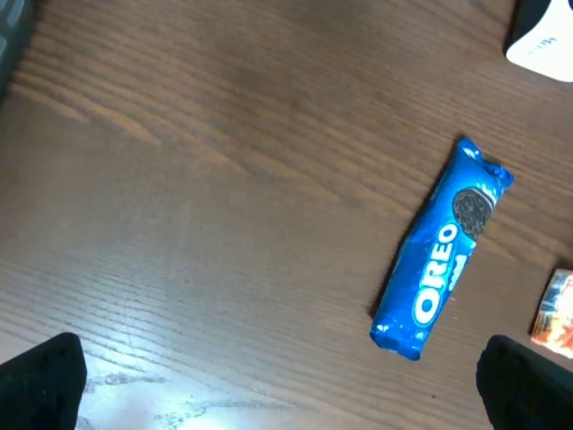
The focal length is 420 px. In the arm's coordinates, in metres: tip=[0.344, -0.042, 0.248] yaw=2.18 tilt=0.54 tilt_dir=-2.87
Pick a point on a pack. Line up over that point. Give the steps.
Pack: at (569, 315)
Where the gripper would land: (217, 264)
Gap right in the picture ≈ 0.323 m
Gap up in the picture ≈ -0.046 m
Picture right, in the arm's axes = (cos(yaw), sin(yaw)) = (cos(2.18), sin(2.18)) = (-0.572, 0.820)
Picture up, in the arm's axes = (-sin(yaw), cos(yaw)) = (-0.820, -0.572)
Move = gap right × picture right + gap up × picture up = 0.323 × (-0.572, 0.820) + (-0.046) × (-0.820, -0.572) = (-0.147, 0.291) m
Goal = tip + move = (0.344, -0.042) + (-0.147, 0.291) = (0.197, 0.249) m
Distance to move = √((-0.147)² + 0.291²) = 0.326 m
Lined up to begin with (within 0.02 m)? 0.326 ≥ 0.02, so no
